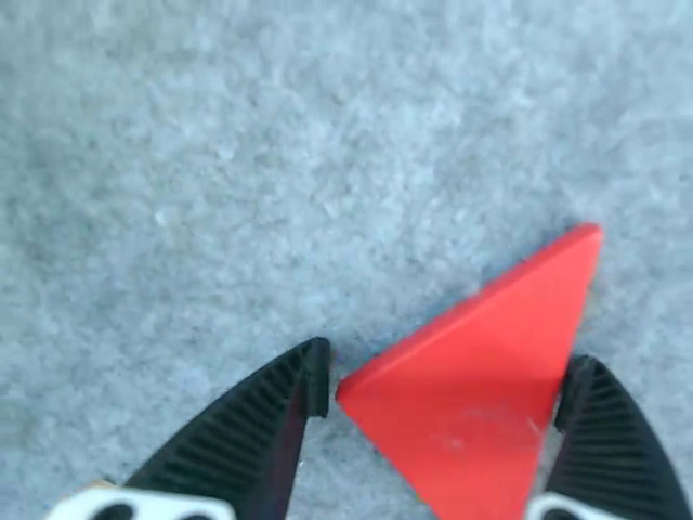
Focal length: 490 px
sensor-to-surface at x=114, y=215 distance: 11.3 centimeters
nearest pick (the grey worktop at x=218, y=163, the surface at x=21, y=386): The grey worktop at x=218, y=163
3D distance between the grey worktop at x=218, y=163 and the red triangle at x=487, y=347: 7.1 centimeters
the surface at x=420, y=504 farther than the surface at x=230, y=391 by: 3.5 centimeters
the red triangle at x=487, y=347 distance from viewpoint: 10.6 centimeters
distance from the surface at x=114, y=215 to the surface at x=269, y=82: 4.8 centimeters
